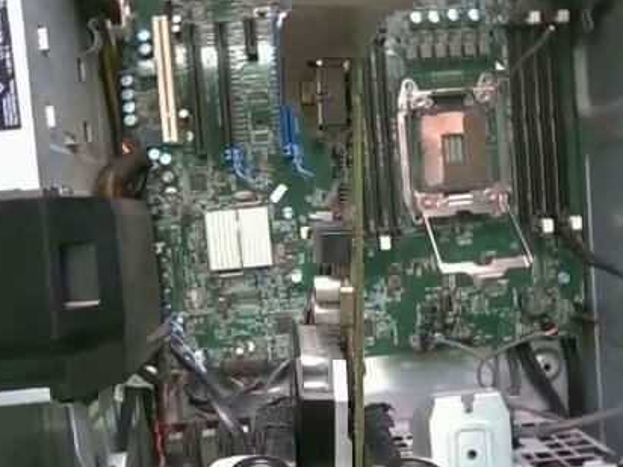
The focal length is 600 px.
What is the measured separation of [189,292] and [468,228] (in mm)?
205

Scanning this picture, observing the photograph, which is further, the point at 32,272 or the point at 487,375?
the point at 487,375

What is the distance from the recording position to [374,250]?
0.429m

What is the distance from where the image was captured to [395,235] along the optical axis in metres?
0.418

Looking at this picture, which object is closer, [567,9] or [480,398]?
[480,398]

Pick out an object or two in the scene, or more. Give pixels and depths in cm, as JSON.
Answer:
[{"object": "motherboard", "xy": [245, 253], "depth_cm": 41.8}]

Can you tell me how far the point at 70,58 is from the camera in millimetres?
339

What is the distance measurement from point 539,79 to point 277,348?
26.9 cm

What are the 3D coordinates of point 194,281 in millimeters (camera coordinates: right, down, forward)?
(-84, 35, 422)

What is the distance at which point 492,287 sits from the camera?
0.436 m

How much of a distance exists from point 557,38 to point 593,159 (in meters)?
0.091

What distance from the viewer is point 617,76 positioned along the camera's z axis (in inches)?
15.38

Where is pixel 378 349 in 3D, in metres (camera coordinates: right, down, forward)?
(0.049, 0.085, 0.433)

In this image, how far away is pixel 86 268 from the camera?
0.291 meters

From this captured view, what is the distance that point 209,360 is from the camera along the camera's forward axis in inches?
16.71

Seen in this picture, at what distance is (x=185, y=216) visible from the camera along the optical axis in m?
0.420

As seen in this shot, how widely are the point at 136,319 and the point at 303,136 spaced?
0.176 meters

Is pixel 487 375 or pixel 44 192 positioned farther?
pixel 487 375
